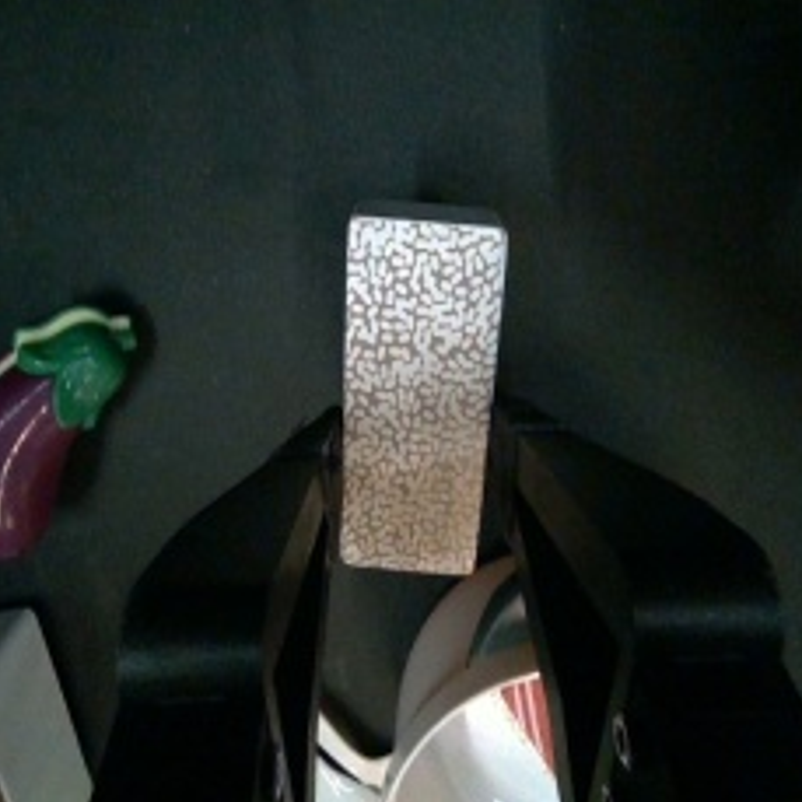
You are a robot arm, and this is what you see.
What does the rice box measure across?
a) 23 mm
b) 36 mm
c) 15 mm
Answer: b)
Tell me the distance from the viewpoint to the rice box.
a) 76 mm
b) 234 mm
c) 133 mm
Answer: c)
